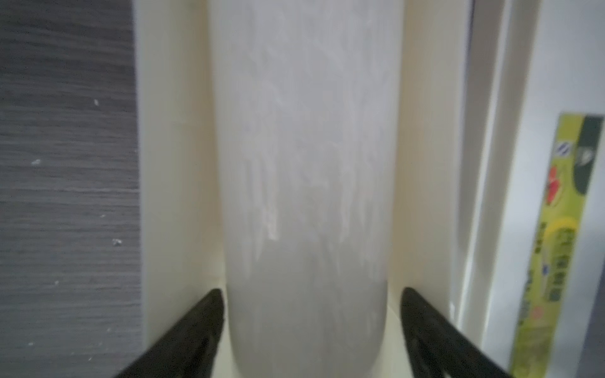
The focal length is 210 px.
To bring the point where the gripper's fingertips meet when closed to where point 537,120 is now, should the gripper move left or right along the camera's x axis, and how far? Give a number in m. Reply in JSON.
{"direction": "right", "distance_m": 0.103}

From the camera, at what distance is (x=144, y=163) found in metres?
0.113

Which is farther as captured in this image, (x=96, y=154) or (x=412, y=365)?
(x=96, y=154)

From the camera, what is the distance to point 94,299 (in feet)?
0.396

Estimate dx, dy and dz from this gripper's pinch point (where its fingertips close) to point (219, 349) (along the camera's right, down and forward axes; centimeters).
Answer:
(-4.5, 2.9, 1.1)

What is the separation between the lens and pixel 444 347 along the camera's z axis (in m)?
0.066

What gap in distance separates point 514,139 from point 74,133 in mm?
213

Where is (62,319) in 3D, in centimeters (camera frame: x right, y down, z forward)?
(-13.9, 7.3, 12.0)

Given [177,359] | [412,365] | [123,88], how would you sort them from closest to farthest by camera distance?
[177,359]
[412,365]
[123,88]

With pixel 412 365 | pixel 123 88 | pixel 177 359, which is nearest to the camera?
pixel 177 359

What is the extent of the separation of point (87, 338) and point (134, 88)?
0.137 meters

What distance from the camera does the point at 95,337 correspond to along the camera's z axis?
124 millimetres

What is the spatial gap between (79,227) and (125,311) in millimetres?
52

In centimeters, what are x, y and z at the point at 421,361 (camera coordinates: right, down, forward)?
(4.3, 6.3, 8.0)

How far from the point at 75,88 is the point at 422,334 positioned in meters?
0.186

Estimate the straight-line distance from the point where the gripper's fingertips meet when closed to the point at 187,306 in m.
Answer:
0.075

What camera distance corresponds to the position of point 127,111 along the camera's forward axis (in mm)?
109

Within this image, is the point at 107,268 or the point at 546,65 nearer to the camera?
the point at 546,65

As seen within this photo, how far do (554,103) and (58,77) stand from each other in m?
0.233

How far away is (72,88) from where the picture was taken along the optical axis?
0.104 m

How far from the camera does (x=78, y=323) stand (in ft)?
0.398

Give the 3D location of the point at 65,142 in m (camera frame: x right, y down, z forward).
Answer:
(-0.124, -0.019, 0.107)

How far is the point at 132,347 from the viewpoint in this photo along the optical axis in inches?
5.03

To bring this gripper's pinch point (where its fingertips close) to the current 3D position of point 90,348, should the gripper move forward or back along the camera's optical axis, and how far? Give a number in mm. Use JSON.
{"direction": "forward", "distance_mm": 29}

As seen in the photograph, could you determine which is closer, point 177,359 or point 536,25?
point 177,359

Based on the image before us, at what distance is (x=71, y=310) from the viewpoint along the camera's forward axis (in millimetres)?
120

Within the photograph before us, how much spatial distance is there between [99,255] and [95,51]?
0.328ft
